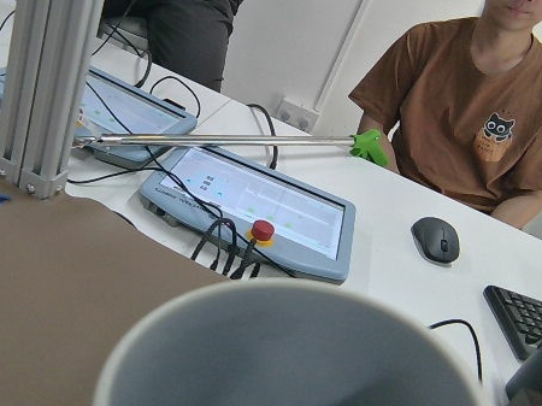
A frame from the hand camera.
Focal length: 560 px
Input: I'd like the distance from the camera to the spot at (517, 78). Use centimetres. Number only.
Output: 134.5
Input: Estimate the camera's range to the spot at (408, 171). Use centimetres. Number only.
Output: 147.6
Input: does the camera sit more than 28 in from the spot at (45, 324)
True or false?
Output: false
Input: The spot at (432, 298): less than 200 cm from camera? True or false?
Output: true
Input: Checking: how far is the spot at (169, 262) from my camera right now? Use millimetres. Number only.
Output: 512
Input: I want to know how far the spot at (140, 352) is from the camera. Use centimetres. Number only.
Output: 13.6
